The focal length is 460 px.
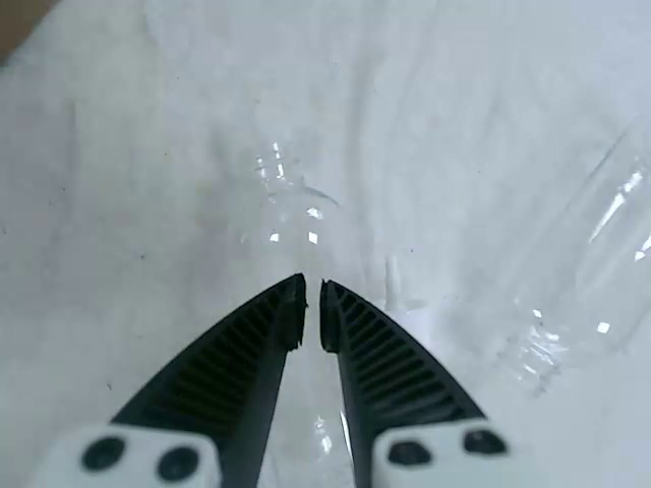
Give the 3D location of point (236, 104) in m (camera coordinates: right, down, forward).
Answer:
(-0.030, -0.048, 0.164)

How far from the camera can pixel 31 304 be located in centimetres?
15.8

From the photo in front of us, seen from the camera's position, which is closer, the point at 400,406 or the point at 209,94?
the point at 400,406

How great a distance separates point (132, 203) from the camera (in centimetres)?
16.0

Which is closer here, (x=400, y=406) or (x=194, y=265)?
(x=400, y=406)

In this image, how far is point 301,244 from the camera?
172mm

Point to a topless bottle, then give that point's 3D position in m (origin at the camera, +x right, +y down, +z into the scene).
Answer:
[600,264], at (0.115, 0.011, 0.190)

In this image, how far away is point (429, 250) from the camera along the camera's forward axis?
0.578ft

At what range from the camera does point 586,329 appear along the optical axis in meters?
0.19

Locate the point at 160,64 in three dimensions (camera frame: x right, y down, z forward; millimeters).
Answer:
(-55, -60, 160)

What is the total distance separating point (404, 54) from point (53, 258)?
5.72 inches

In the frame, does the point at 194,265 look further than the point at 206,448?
Yes

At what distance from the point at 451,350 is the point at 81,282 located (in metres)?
0.14

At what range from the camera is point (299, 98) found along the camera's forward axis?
16.8cm

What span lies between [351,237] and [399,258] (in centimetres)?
2.0

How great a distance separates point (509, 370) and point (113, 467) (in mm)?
160

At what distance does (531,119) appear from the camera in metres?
0.18

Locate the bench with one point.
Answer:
[123, 151]

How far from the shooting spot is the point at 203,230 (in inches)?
6.51
